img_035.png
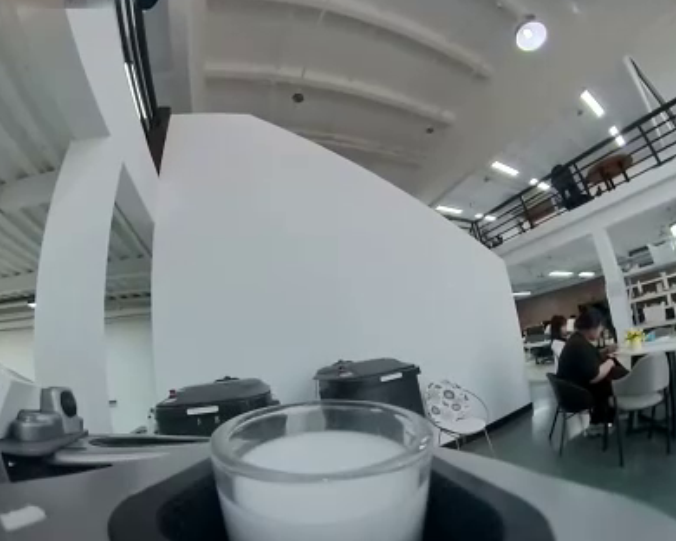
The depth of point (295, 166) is 2.38 m.
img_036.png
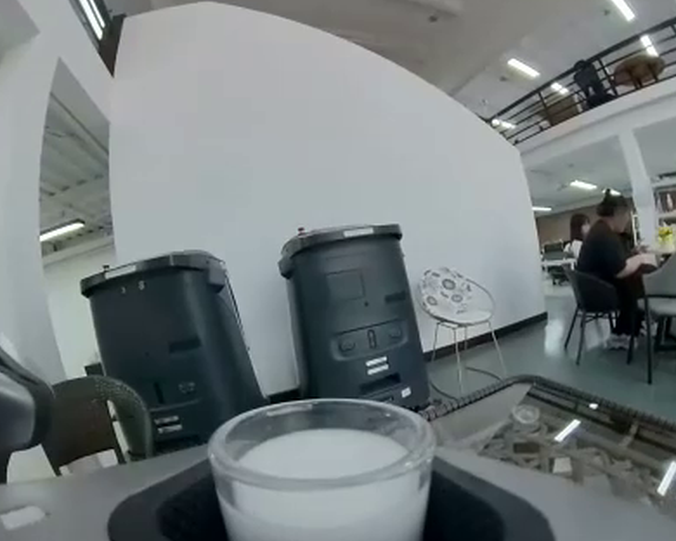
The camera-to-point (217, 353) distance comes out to 0.87 m.
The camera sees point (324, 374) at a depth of 1.01 m.
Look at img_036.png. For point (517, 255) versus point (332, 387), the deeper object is point (517, 255).
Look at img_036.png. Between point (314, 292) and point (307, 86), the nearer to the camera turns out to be point (314, 292).
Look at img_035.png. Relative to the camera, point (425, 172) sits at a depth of 6.69 m.
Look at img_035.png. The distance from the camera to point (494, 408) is 2.31 m.
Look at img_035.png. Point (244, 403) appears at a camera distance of 0.92 m.
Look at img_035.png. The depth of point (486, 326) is 2.62 m.
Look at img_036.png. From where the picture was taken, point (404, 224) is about 1.98 m away.
